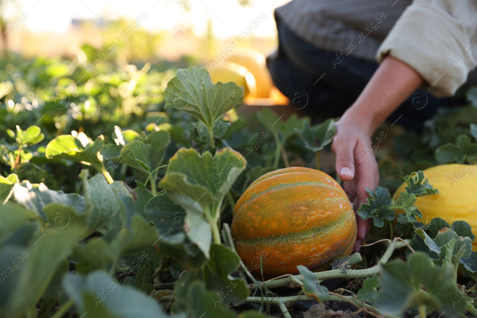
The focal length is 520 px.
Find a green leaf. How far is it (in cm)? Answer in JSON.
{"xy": [201, 177], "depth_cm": 55.7}
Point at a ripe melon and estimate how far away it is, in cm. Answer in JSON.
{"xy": [292, 222], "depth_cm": 63.4}
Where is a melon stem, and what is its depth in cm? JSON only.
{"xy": [340, 271], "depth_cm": 59.9}
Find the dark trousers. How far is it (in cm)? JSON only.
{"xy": [337, 83], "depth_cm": 124.8}
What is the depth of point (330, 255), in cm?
64.9
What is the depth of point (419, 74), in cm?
84.0
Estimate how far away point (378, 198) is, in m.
0.701
